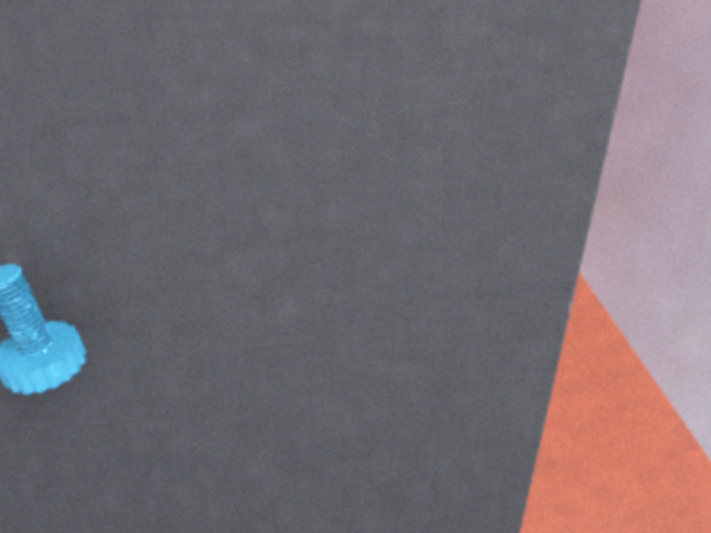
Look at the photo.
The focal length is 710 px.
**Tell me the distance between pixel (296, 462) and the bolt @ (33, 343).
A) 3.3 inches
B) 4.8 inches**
B)

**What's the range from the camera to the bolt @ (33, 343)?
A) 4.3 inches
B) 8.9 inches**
B)

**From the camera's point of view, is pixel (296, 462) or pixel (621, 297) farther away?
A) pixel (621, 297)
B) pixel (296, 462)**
A)

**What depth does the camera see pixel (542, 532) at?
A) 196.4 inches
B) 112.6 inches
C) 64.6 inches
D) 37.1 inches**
C)

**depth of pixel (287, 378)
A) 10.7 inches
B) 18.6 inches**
A)

